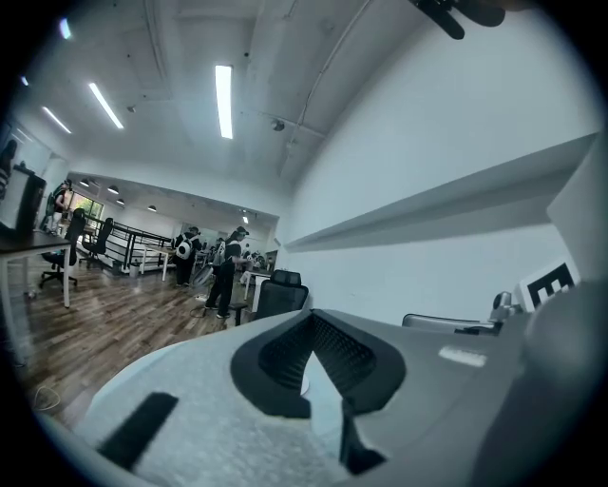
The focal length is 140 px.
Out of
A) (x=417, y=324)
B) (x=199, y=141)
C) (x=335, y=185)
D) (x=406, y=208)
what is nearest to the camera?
(x=417, y=324)

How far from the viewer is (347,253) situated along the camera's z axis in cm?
114.3

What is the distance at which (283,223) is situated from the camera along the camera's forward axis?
10.989 feet

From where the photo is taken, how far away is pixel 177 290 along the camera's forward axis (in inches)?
95.41

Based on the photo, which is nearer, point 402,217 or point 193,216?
point 402,217

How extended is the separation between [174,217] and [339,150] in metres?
5.82

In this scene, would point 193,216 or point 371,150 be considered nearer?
point 371,150

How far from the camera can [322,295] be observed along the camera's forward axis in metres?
1.36

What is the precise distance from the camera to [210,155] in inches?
110.74

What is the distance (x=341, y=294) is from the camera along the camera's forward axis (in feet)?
3.56

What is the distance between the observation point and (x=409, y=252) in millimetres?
630

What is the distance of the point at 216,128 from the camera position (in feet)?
7.04

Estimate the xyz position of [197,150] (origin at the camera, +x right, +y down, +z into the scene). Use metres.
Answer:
(-2.699, -2.267, 2.689)

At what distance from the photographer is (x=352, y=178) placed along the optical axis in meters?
1.00

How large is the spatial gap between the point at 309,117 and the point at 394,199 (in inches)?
76.85

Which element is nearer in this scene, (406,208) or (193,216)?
(406,208)

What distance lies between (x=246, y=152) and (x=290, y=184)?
4.148 ft

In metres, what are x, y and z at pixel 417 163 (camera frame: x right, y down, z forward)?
(0.494, -0.351, 0.493)

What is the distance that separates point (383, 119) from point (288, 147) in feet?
6.01

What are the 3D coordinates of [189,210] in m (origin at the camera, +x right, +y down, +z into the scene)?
(-4.261, -1.149, 4.342)

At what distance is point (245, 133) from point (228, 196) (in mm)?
1412

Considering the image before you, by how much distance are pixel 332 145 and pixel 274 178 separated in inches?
81.98

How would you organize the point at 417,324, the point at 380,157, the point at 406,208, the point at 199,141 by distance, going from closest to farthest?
the point at 417,324 → the point at 406,208 → the point at 380,157 → the point at 199,141
